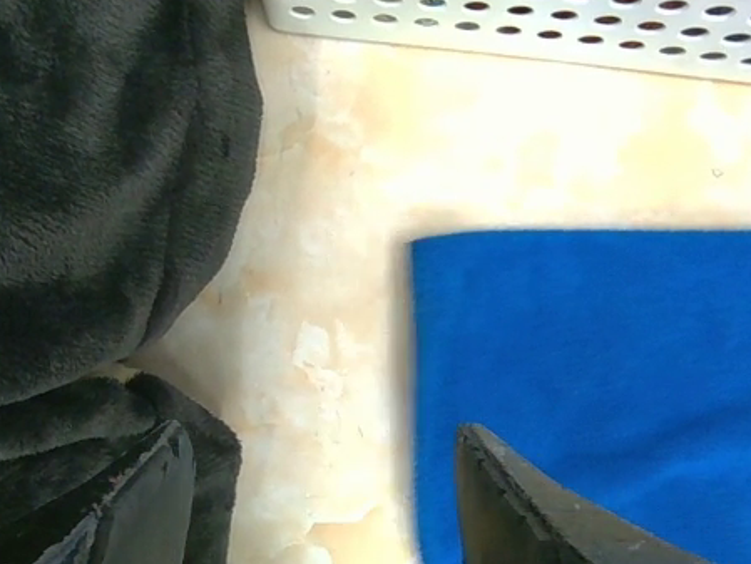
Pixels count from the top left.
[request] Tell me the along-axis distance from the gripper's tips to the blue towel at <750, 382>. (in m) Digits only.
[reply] 0.09
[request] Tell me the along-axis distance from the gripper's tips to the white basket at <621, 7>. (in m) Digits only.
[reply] 0.15
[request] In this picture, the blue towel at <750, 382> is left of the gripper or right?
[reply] right
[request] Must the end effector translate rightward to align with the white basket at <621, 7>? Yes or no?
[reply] yes
